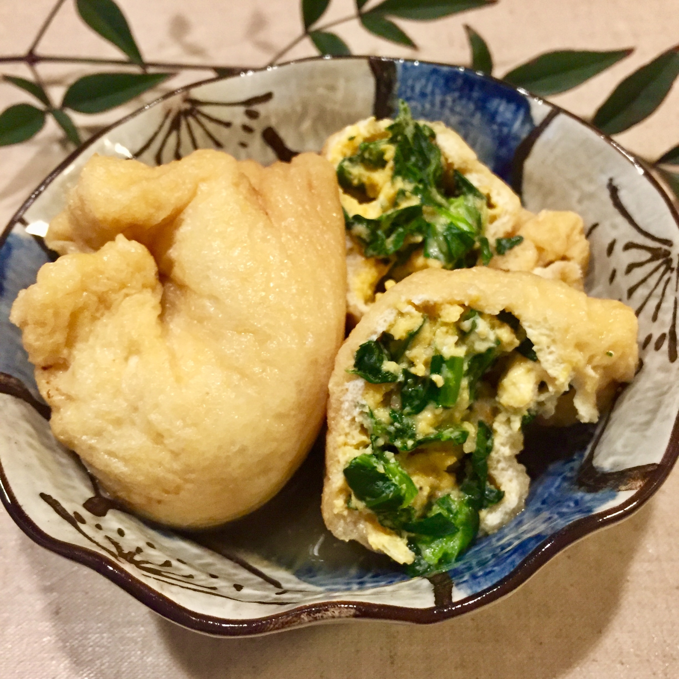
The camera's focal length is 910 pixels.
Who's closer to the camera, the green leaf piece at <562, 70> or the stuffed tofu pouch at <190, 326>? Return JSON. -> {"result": "stuffed tofu pouch"}
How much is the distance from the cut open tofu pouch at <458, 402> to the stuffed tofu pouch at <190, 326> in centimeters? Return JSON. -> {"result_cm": 5.4}
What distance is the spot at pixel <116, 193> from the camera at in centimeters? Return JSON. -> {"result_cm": 17.8}
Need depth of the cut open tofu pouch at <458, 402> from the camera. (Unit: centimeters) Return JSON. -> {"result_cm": 17.3}
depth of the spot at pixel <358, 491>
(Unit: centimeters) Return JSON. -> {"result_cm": 17.2}
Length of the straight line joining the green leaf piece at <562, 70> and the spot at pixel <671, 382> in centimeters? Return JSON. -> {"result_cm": 10.2}
